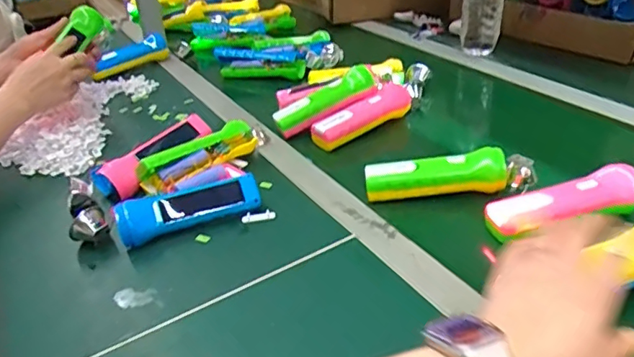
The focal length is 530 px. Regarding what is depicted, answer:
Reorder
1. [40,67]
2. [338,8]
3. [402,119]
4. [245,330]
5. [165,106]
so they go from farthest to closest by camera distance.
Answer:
[338,8] > [165,106] > [402,119] > [40,67] > [245,330]

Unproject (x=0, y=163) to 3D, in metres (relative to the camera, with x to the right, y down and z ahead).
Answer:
(-0.461, -0.023, 0.770)

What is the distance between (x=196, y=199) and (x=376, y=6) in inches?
27.16

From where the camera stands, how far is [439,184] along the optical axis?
0.599 metres

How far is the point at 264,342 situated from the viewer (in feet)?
1.535

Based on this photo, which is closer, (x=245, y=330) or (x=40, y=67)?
(x=245, y=330)

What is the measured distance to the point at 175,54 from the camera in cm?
100.5

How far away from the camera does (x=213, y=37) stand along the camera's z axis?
3.409ft

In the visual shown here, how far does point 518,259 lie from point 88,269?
42.1 centimetres

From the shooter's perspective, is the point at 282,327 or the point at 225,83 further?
the point at 225,83

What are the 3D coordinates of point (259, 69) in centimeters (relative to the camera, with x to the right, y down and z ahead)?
(-10.1, -19.0, 92.0)

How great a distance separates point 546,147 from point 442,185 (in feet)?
1.808

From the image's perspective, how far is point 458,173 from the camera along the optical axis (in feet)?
1.948

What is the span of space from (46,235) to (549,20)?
84.2 cm

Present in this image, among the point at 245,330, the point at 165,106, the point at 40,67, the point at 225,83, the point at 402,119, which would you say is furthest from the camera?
the point at 225,83

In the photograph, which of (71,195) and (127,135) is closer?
(71,195)

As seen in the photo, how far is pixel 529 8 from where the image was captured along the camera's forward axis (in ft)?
3.046

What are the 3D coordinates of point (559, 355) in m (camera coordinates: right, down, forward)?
(0.154, 0.112, 0.335)

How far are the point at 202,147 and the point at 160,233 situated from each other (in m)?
0.136

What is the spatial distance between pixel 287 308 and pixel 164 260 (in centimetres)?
15.2

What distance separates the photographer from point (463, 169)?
594 mm

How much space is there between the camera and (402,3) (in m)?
1.109

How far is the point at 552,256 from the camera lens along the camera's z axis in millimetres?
380
